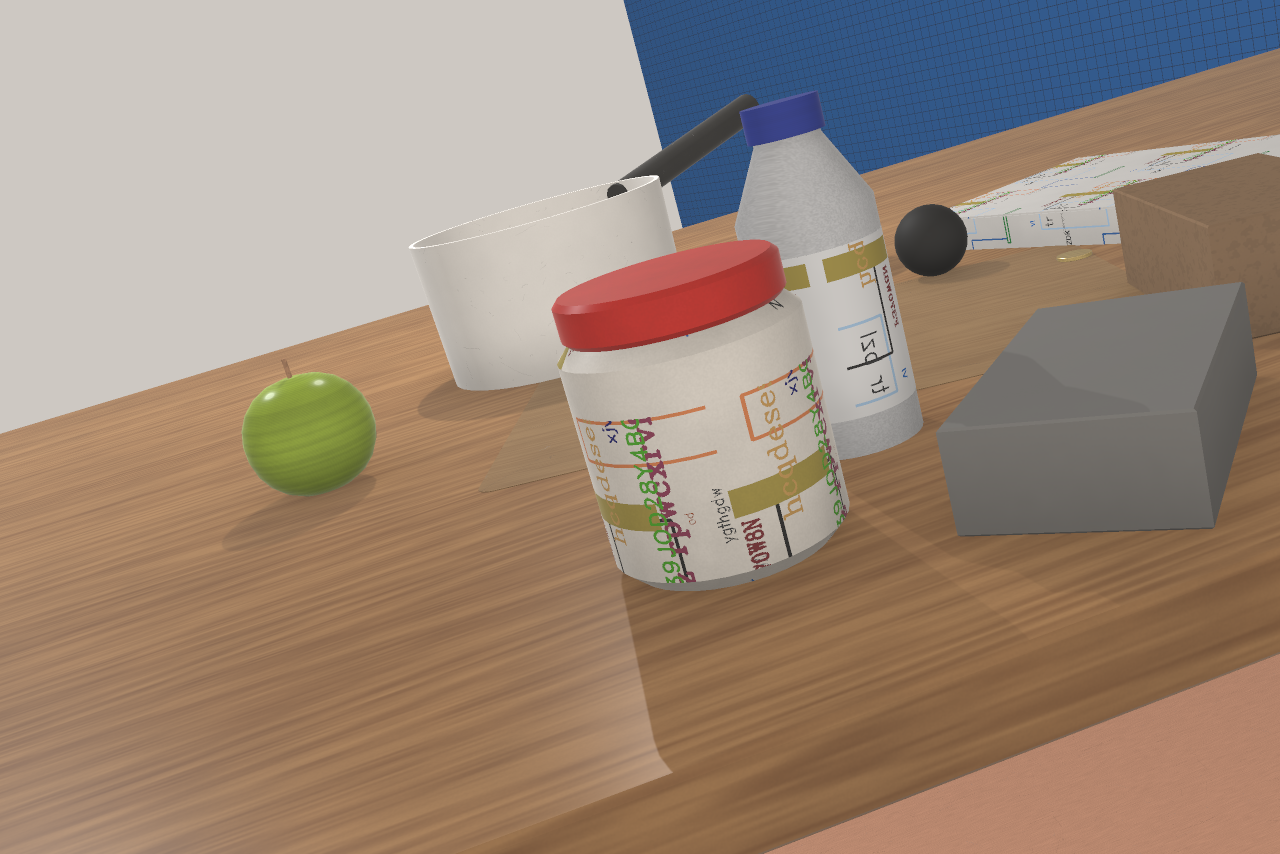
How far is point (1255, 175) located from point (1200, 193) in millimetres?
28

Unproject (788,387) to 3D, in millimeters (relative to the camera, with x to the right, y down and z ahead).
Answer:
(45, -12, 371)

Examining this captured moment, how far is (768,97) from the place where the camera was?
5.164 metres

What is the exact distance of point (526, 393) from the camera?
732 mm

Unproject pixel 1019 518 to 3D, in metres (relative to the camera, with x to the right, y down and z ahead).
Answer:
(0.112, 0.027, 0.360)

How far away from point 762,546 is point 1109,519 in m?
0.100

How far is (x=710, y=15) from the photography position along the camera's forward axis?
207.61 inches

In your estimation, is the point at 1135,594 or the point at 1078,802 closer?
the point at 1135,594

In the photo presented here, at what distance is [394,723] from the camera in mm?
355

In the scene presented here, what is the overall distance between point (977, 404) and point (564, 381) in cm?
12.9

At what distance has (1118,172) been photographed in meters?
0.786

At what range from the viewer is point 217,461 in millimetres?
786

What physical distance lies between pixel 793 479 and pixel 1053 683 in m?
0.101

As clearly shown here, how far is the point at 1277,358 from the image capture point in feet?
1.464

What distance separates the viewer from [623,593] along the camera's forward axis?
401mm

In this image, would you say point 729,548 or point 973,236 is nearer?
point 729,548

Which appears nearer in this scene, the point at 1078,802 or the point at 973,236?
the point at 973,236
